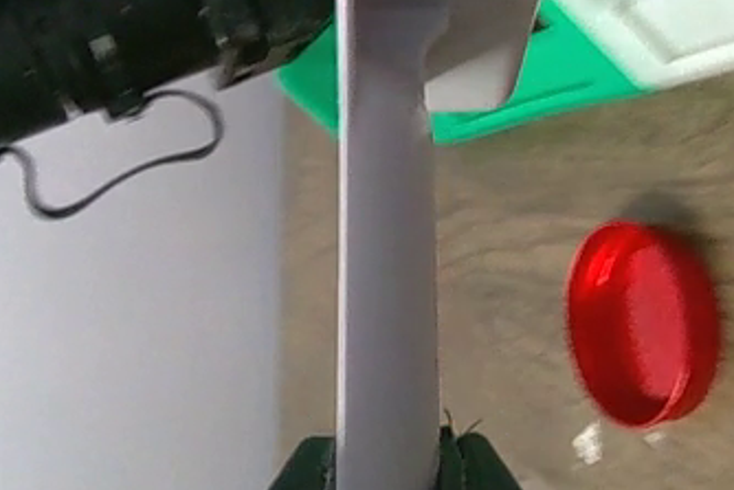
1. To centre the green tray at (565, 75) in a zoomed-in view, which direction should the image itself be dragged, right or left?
Left
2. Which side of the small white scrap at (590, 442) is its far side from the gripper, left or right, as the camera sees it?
Right
